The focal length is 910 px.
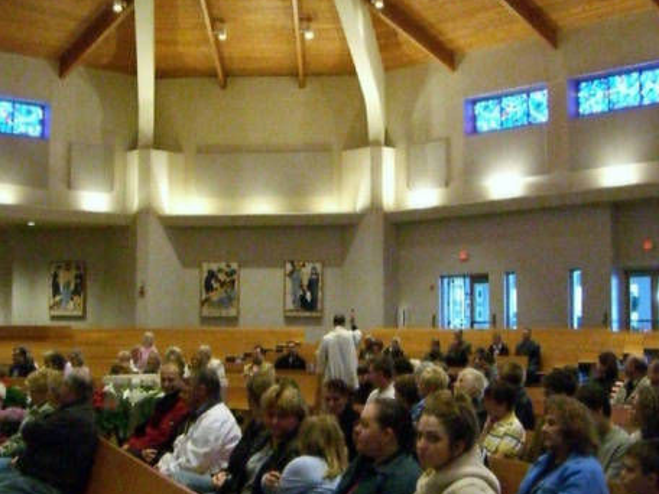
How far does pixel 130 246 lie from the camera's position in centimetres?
2017

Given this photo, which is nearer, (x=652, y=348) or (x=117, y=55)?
(x=652, y=348)

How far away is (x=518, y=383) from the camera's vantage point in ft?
18.6

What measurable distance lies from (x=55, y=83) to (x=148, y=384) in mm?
13479

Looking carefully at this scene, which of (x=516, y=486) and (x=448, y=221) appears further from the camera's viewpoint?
(x=448, y=221)

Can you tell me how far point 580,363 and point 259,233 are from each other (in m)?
9.15

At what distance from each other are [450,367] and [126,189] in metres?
10.4

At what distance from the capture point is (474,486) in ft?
9.41

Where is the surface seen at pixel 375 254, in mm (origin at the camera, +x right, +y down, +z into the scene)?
(969, 170, 19450)

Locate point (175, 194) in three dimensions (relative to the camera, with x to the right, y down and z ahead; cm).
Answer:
(-345, -118, 2055)

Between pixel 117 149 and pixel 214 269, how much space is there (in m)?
3.42

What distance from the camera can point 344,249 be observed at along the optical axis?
794 inches

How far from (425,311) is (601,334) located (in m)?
5.55

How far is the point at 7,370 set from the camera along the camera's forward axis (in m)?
12.0

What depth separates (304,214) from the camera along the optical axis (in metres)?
19.8

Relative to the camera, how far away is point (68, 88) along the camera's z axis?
19.8 metres

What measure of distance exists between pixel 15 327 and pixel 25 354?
8.47 metres

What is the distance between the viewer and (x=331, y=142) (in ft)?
67.3

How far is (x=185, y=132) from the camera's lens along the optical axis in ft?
68.4

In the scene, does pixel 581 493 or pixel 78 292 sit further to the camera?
pixel 78 292

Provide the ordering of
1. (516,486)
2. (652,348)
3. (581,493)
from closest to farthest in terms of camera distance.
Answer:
(581,493), (516,486), (652,348)

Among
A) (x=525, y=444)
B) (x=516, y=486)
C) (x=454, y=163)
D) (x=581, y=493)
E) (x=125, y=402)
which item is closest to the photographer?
(x=581, y=493)

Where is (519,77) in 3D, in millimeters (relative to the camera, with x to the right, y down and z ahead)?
(3710, -3314, 17884)
